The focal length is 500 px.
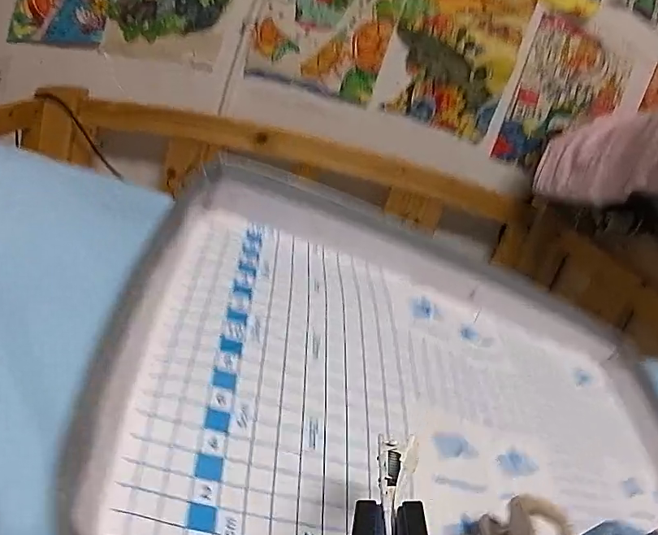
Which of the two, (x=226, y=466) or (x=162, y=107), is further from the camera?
(x=162, y=107)

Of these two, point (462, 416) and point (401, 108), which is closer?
point (462, 416)

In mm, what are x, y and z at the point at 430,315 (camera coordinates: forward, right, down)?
(301, 62, 28)

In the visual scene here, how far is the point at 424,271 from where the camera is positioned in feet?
1.075

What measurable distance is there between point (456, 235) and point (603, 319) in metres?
0.375

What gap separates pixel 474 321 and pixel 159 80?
86.5cm

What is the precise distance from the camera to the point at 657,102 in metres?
0.980

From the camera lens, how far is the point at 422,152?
1.026 meters

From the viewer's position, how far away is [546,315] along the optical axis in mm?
350

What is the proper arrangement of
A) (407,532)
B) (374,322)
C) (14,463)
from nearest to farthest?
(407,532)
(14,463)
(374,322)

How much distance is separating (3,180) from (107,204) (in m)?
0.058

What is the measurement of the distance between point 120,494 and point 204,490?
1.17 inches

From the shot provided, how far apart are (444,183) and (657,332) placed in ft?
1.696

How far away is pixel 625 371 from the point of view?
349 mm

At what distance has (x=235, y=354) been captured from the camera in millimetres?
207

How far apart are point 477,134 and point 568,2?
0.386m

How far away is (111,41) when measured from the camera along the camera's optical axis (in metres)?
0.891

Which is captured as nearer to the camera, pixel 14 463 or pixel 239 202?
pixel 14 463

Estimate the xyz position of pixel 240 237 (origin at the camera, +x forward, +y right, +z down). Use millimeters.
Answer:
(283, -50, -18)

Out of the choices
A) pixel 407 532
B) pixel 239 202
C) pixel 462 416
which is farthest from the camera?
pixel 239 202

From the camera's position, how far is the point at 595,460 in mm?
258

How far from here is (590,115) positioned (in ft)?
3.272

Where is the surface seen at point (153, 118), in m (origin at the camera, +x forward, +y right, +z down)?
(0.926, -0.346, -0.309)
